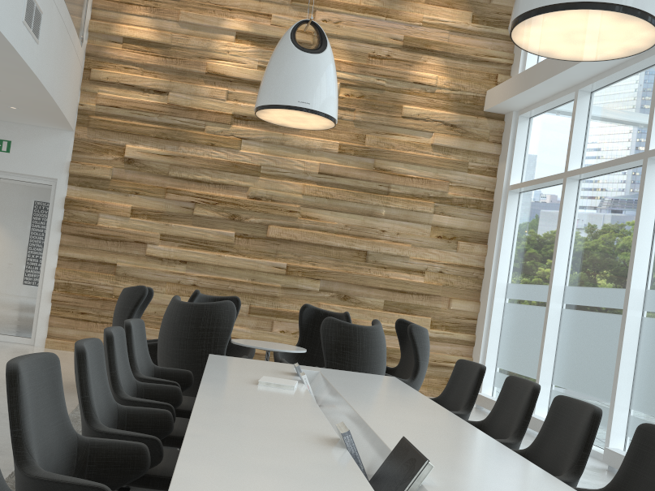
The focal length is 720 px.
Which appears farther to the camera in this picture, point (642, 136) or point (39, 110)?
point (39, 110)

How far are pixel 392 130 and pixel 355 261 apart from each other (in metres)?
2.00

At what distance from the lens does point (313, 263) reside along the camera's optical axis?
1047 centimetres

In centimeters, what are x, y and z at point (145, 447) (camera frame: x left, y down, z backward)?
(76, 85, -297)

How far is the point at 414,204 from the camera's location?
10618 millimetres

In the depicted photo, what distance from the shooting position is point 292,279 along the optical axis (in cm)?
1044

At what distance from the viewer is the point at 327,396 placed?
4655mm

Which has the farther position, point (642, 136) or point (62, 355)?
point (62, 355)

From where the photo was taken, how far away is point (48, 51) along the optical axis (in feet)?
25.3

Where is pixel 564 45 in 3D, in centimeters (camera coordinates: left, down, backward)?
(-149, -125, -462)

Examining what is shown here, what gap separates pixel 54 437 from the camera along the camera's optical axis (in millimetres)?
2735

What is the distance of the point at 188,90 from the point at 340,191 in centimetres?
260

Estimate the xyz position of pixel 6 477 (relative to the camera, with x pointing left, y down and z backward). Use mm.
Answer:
(1887, 1365, -4135)

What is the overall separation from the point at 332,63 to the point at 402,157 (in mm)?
3331

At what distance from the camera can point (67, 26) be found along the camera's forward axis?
339 inches

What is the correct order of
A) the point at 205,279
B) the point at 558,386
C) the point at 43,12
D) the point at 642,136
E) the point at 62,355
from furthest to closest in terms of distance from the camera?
1. the point at 205,279
2. the point at 62,355
3. the point at 558,386
4. the point at 642,136
5. the point at 43,12

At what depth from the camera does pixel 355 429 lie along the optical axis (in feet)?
11.8

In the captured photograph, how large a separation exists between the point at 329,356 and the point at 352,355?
0.20 metres

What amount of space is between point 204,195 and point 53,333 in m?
2.88

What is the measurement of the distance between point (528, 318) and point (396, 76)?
397 cm

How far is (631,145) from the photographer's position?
8.02 m

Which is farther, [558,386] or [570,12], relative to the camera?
[558,386]

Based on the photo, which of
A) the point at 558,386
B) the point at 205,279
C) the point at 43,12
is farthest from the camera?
the point at 205,279
